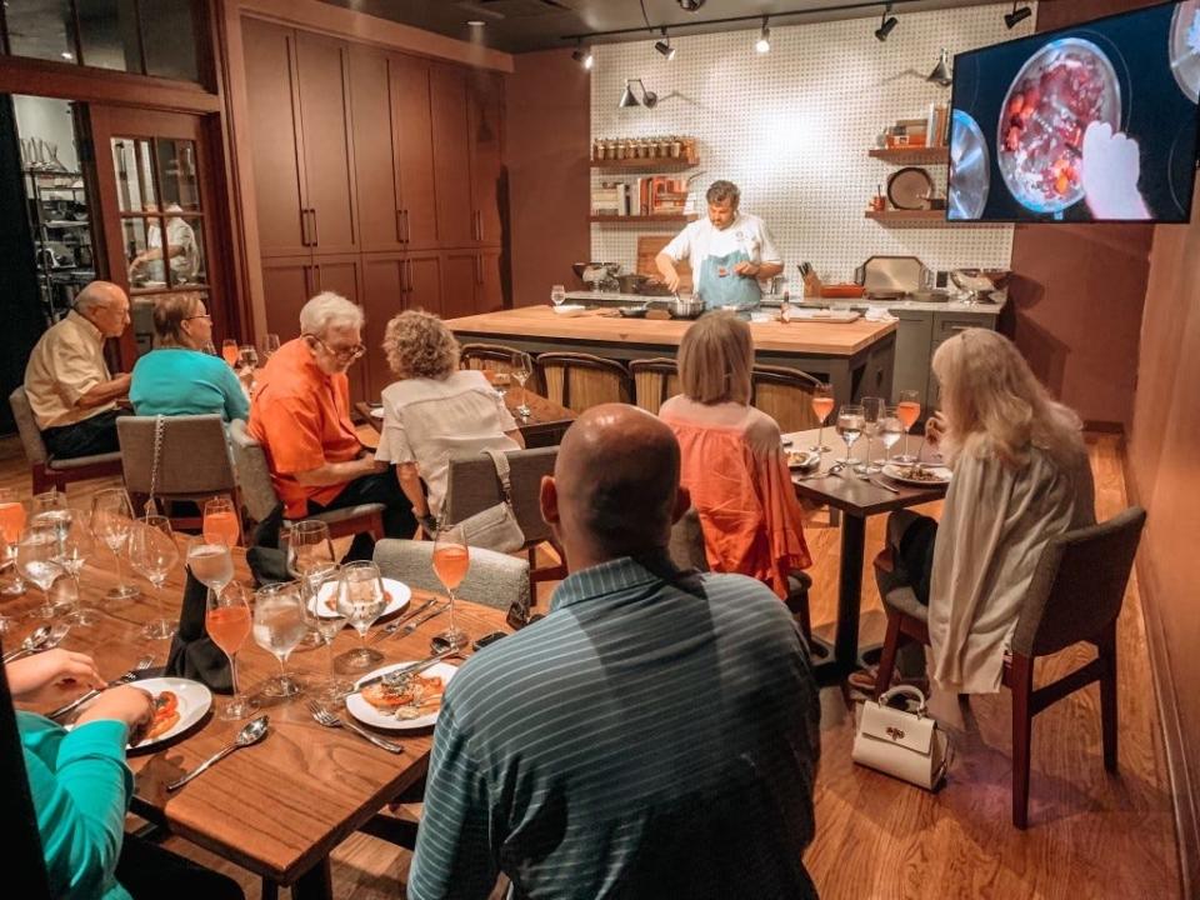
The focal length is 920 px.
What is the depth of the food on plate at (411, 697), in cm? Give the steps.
Endpoints: (360, 694), (444, 688)
True span ~ 14.8 cm
Span in pixels = sqrt((444 - 360)**2 + (694 - 688)**2) = 84 px
Distance = focal length * true span / span in pixels = 920 * 14.8 / 84 = 162.1 cm
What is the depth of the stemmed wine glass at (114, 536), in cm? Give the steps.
Endpoints: (110, 488), (117, 599)
True span ~ 26.2 cm
Span in pixels = sqrt((117 - 110)**2 + (599 - 488)**2) = 111 px
Distance = focal length * true span / span in pixels = 920 * 26.2 / 111 = 217.2 cm
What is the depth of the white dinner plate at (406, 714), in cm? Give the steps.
Endpoints: (346, 697), (443, 695)
True span ~ 16.4 cm
Span in pixels = sqrt((443 - 346)**2 + (697 - 695)**2) = 97 px
Distance = focal length * true span / span in pixels = 920 * 16.4 / 97 = 155.5 cm
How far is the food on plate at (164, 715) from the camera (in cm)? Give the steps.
Endpoints: (170, 691), (156, 738)
True span ~ 8.4 cm
Span in pixels = sqrt((170 - 156)**2 + (738 - 691)**2) = 49 px
Distance = focal length * true span / span in pixels = 920 * 8.4 / 49 = 157.7 cm
